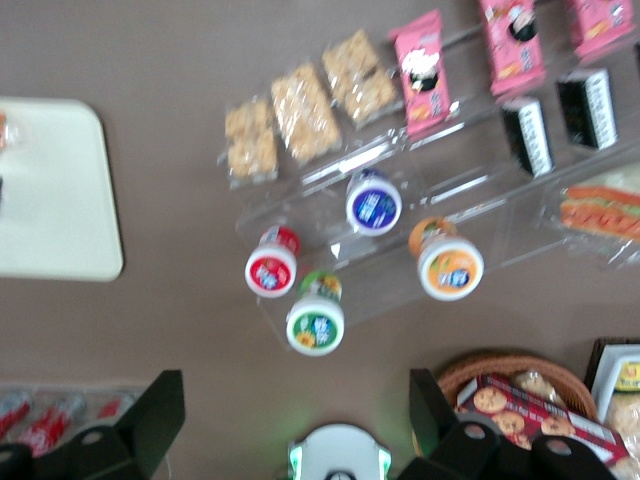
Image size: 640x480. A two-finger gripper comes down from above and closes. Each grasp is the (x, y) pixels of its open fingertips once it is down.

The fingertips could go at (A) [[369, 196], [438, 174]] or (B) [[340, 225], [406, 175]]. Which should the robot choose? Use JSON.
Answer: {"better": "B", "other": "finger_hits_object"}

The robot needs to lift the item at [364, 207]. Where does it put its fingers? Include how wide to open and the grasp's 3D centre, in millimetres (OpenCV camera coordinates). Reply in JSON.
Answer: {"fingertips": [[338, 211], [406, 190]], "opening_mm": 76, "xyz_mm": [51, -42, 415]}

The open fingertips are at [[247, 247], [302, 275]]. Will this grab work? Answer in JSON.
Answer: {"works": true}

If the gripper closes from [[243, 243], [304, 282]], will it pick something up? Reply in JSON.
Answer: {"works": true}

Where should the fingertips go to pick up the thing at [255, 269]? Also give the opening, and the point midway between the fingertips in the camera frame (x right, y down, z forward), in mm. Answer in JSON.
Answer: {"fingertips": [[244, 250], [305, 274]], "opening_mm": 75, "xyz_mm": [-57, 25, 445]}

